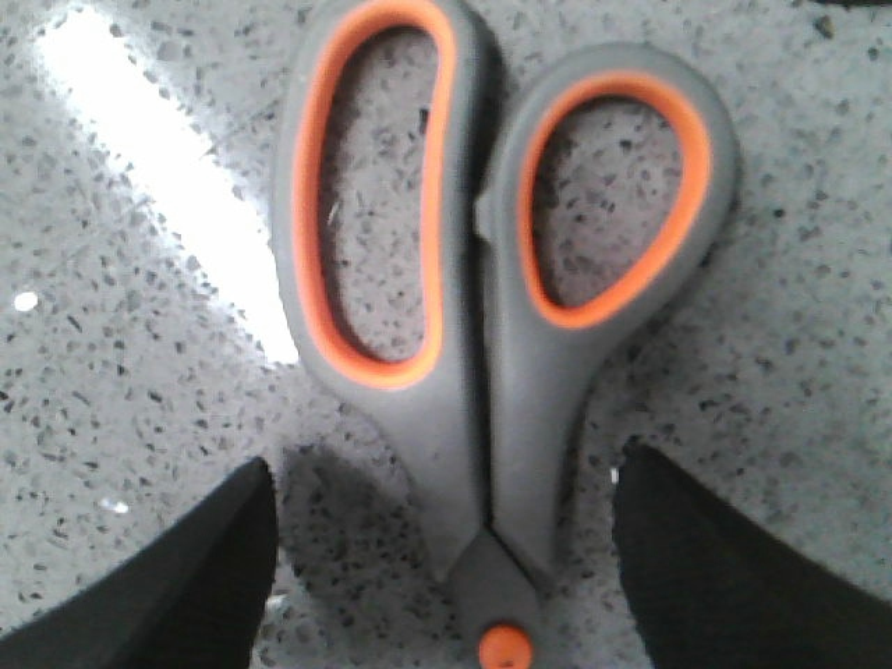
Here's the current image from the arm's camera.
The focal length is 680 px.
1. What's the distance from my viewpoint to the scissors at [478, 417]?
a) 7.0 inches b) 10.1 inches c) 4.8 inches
c) 4.8 inches
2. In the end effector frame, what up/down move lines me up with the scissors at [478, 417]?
Up 0.5 inches.
